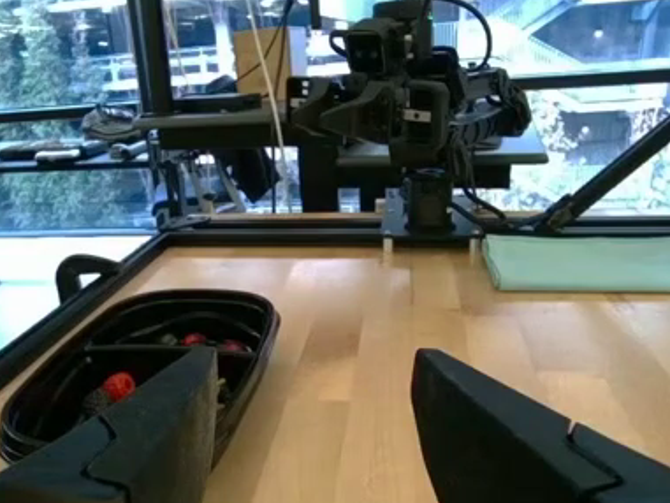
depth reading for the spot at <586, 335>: 0.52 m
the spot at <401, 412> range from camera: 0.41 m
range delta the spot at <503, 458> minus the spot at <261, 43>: -1.12 m
